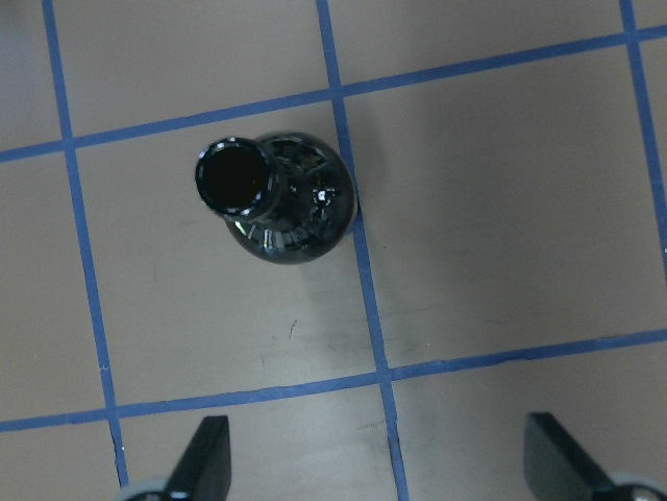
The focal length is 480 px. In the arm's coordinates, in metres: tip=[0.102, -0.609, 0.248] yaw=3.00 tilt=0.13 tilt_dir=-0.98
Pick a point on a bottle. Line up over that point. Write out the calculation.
Bottle: at (278, 187)
Spot straight below the gripper: (377, 318)
Gap right in the image ≈ -0.032 m
Gap up in the image ≈ 0.080 m
Image right, in the arm's axes = (cos(yaw), sin(yaw)) = (cos(3.00), sin(3.00)) = (-0.990, 0.141)
Image up, in the arm's axes = (-sin(yaw), cos(yaw)) = (-0.141, -0.990)
Move = gap right × image right + gap up × image up = -0.032 × (-0.990, 0.141) + 0.080 × (-0.141, -0.990) = (0.020, -0.084) m
New position = tip + move = (0.102, -0.609) + (0.020, -0.084) = (0.122, -0.693) m
Length of the move = √(0.020² + (-0.084)²) = 0.086 m
Lined up before moving (within 0.02 m)? 0.086 ≥ 0.02, so no
